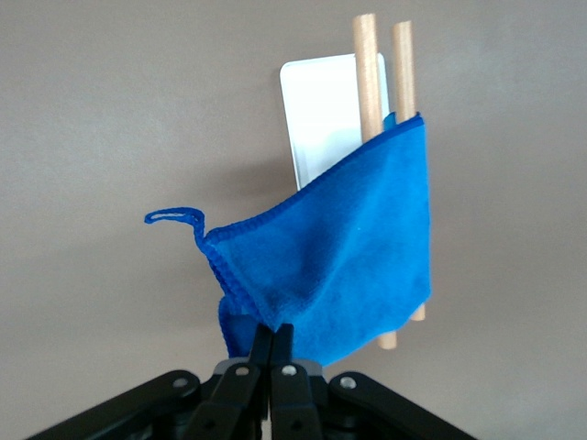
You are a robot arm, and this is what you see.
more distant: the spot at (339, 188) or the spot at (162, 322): The spot at (162, 322).
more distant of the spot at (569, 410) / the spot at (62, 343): The spot at (569, 410).
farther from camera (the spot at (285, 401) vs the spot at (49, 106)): The spot at (49, 106).
